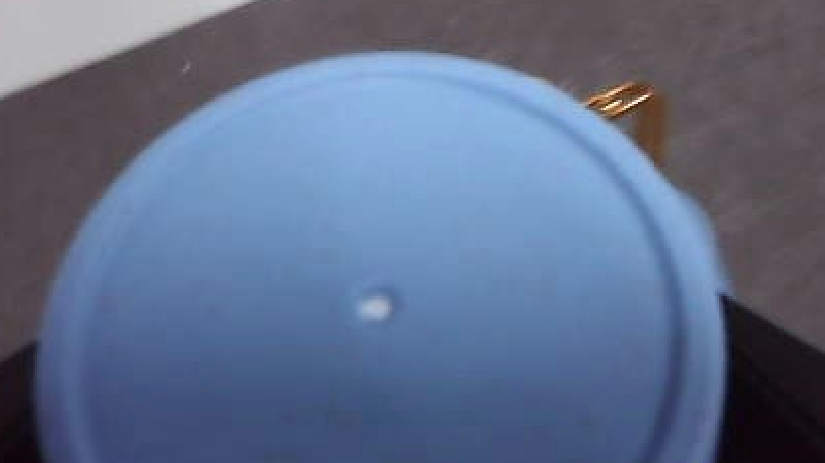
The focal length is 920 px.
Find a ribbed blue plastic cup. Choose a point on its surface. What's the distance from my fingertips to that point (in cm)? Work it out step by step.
Where the fingertips would meet: pixel (408, 289), depth ≈ 13.3 cm
Ribbed blue plastic cup: pixel (383, 329), depth ≈ 7.7 cm
Forward = object depth - fingertip depth = 7.7 - 13.3 = -5.6 cm
Right of the fingertips ≈ -0.2 cm
Down from the fingertips ≈ -0.8 cm
Total distance = √(forward² + right² + down²) = √((-5.6)² + (-0.2)² + (-0.8)²) = 5.7 cm
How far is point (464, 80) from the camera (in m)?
0.095
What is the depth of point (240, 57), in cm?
74.9
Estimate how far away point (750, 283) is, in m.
0.535
